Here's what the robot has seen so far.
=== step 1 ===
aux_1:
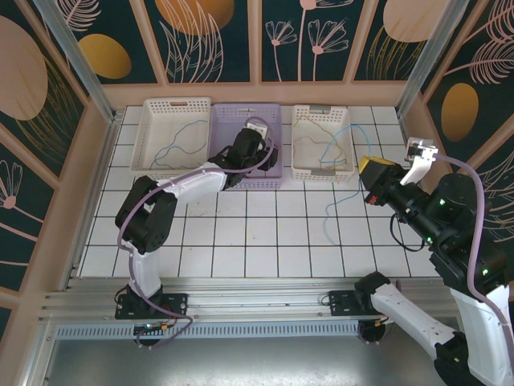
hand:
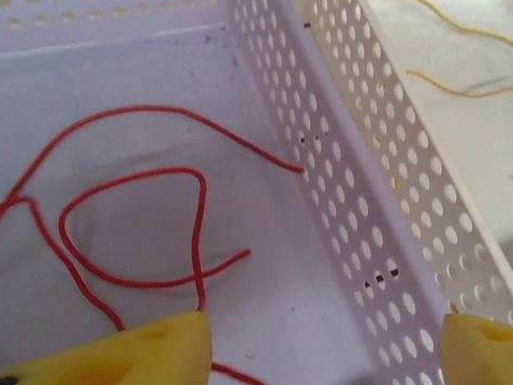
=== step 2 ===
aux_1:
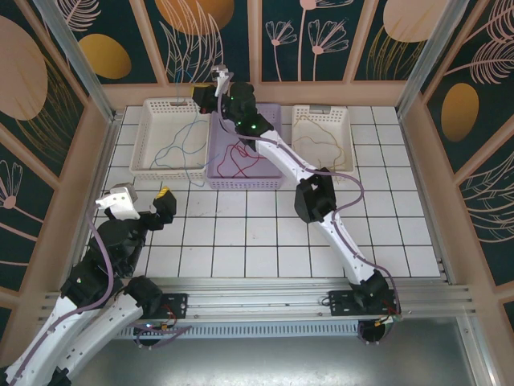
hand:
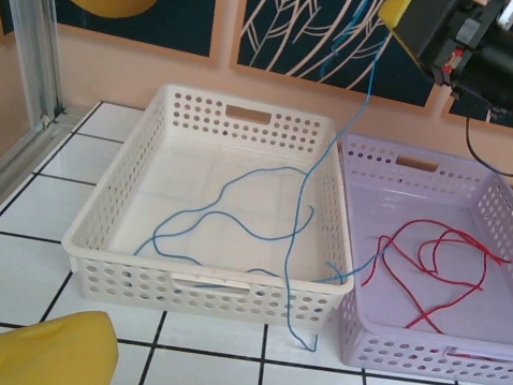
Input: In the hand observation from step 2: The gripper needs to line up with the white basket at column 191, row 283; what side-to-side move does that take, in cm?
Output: Should be 11.9 centimeters left.
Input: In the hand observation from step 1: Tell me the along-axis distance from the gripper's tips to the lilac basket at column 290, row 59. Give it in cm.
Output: The lilac basket at column 290, row 59 is 15.7 centimeters ahead.
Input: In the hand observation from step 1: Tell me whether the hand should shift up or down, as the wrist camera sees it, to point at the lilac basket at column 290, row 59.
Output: That's a move up.
